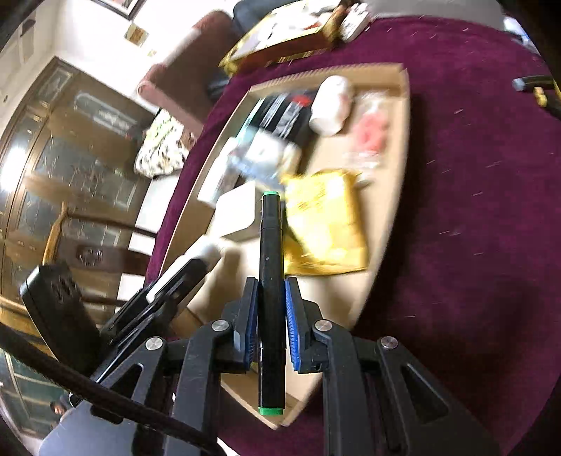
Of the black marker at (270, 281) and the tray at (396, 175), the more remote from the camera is the tray.
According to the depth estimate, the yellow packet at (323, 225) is 5.2 inches from the camera.
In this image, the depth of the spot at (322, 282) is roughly 5.8 inches.
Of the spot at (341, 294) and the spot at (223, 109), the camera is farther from the spot at (223, 109).
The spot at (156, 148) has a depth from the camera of 68.4 inches.
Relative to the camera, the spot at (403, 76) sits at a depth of 4.8 inches.
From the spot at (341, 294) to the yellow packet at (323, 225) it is 2.0 inches.
